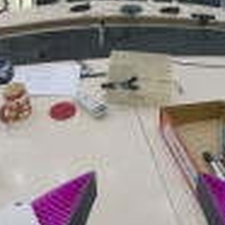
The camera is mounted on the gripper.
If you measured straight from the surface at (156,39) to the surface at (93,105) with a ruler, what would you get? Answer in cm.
160.5 centimetres
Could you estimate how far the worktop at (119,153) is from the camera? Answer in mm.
534 millimetres
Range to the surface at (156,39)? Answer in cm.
201.4 centimetres
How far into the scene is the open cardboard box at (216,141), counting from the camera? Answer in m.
0.550 metres
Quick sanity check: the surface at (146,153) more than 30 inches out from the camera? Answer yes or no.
No
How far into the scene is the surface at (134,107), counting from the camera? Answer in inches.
27.0 inches
